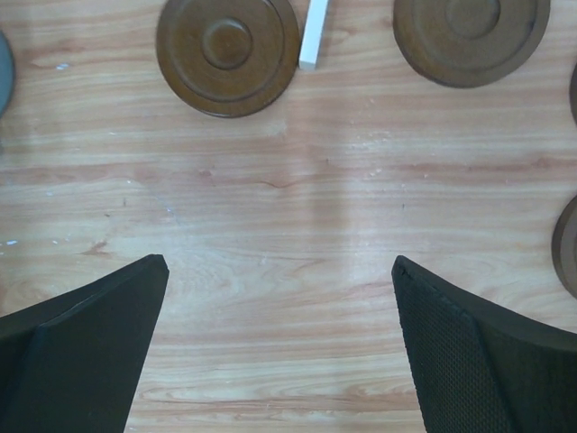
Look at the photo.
larger camera distance the spot at (160, 273) or the spot at (322, 102)	the spot at (322, 102)
larger camera distance the spot at (488, 328) or the spot at (203, 244)	the spot at (203, 244)
larger camera distance the spot at (462, 320) or the spot at (193, 46)	the spot at (193, 46)
the spot at (522, 149) depth	0.295 m
direct distance the spot at (462, 320)–the spot at (522, 149)	0.261 m
straight-line distance the spot at (203, 244) to the spot at (193, 46)	0.154 m
dist the spot at (488, 328) to the spot at (322, 102)	0.248 m
